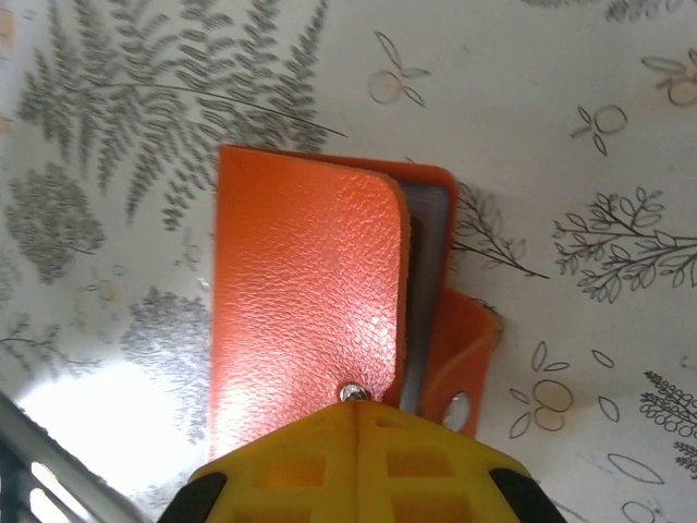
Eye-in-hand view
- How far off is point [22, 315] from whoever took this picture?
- 21.7 cm
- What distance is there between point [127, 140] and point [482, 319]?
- 14.0 cm
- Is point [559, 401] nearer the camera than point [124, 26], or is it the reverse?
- point [559, 401]
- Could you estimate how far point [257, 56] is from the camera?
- 12.5 cm
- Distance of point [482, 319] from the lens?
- 10.5 cm
